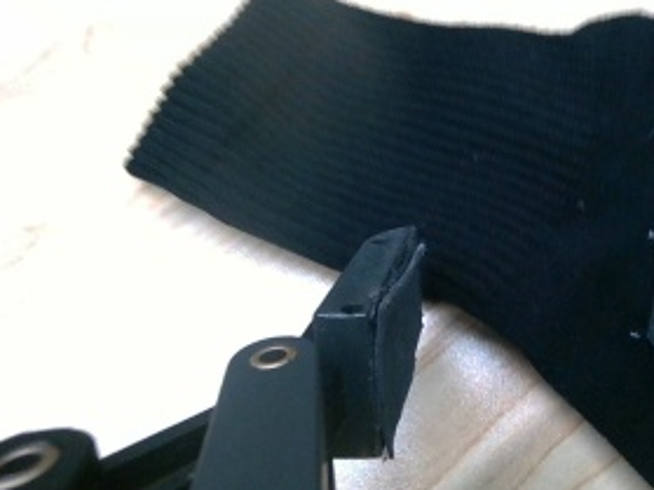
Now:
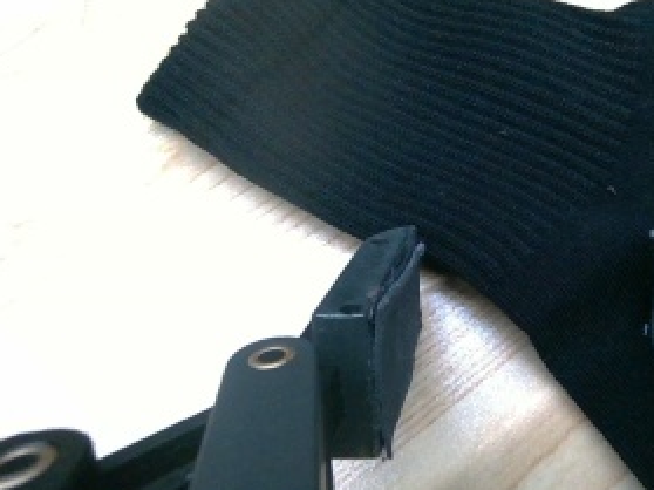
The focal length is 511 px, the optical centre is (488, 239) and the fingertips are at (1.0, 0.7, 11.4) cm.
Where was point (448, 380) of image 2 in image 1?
[446, 392]
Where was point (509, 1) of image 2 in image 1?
[469, 32]
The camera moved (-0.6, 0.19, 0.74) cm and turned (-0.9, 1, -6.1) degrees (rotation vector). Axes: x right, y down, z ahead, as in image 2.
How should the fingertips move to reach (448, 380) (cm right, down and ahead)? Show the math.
In image 1: (446, 392)
Lens distortion: small
Without the rotation = (446, 392) rotated by (0.9, -1, 6.1) degrees = (422, 378)
Parallax in x = 422 − 448 = -26 px
Pixels from centre = 422 − 488 = -66 px
Depth = (focal length × move right − pixels from centre × move ahead) / parallax = (511 × (-0.6) − (-66) × 0.74) / (-26) = (-306.6 − (-48.84)) / (-26) = -257.76 / (-26) = 9.9 cm
Right of the camera = (x − centre x) × depth / focal length = (448 − 488) × 9.9 / 511 = -0.8 cm
Down from the camera = (y − centre y) × depth / focal length = (380 − 239) × 9.9 / 511 = 2.7 cm
Offset = (right, down, depth) − fingertips = (-0.8, 2.7, 9.9) − (1.0, 0.7, 11.4) = (-1.8, 2.0, -1.5) cm
Would closing now pinch that exact spot? maybe
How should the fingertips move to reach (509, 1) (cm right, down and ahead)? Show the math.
In image 1: (469, 32)
Lens distortion: small
Without the rotation = (469, 32) rotated by (0.9, -1, 6.1) degrees = (483, 21)
Parallax in x = 483 − 509 = -26 px
Pixels from centre = 483 − 488 = -5 px
Depth = (focal length × move right − pixels from centre × move ahead) / parallax = (511 × (-0.6) − (-5) × 0.74) / (-26) = (-306.6 − (-3.7)) / (-26) = -302.9 / (-26) = 11.6 cm
Right of the camera = (x − centre x) × depth / focal length = (509 − 488) × 11.6 / 511 = 0.5 cm
Down from the camera = (y − centre y) × depth / focal length = (1 − 239) × 11.6 / 511 = -5.4 cm
Offset = (right, down, depth) − fingertips = (0.5, -5.4, 11.6) − (1.0, 0.7, 11.4) = (-0.5, -6.1, 0.2) cm
Would closing now pinch that exact spot? no
